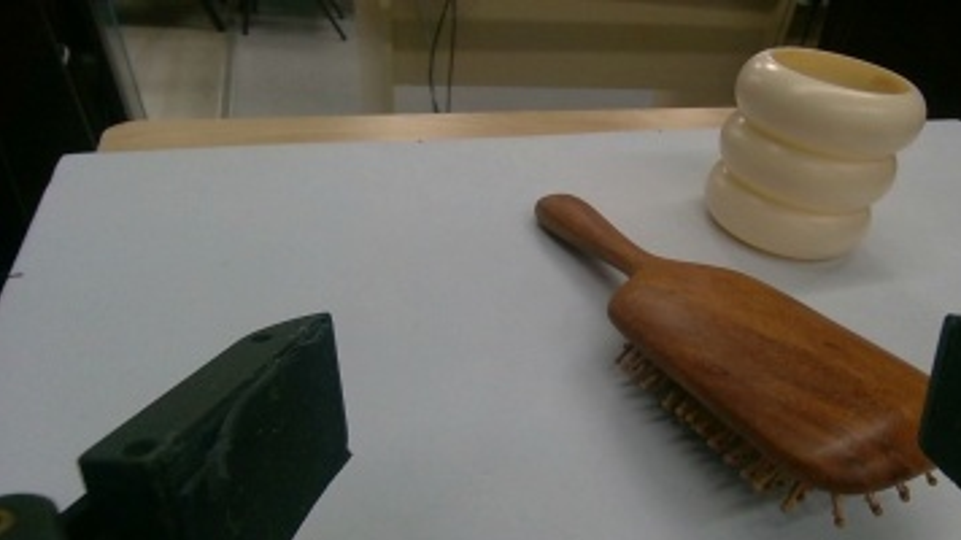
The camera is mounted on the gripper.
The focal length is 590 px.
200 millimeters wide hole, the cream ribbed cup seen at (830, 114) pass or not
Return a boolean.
true
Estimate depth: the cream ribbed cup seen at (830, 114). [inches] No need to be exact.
The cream ribbed cup seen at (830, 114) sits about 12 inches away.
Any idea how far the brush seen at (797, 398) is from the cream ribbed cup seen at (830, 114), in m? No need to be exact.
The distance is about 0.18 meters.
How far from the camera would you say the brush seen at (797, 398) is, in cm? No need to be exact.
It's roughly 18 centimeters from the lens.
